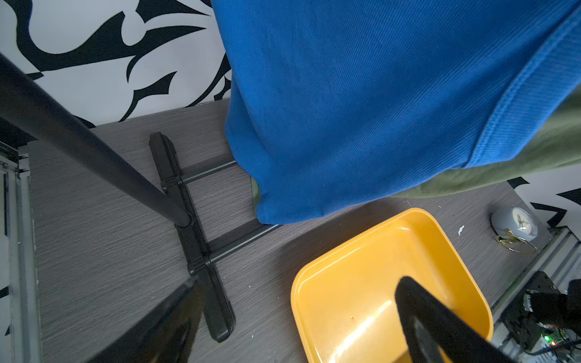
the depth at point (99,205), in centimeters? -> It's about 38.4 centimeters away.
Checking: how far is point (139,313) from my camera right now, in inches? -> It's 13.1 inches away.
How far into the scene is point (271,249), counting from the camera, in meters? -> About 0.412 meters.
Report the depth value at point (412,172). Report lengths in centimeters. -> Its depth is about 17.0 centimeters.
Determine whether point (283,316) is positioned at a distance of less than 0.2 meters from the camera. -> no
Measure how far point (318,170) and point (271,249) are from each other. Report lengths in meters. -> 0.216 meters
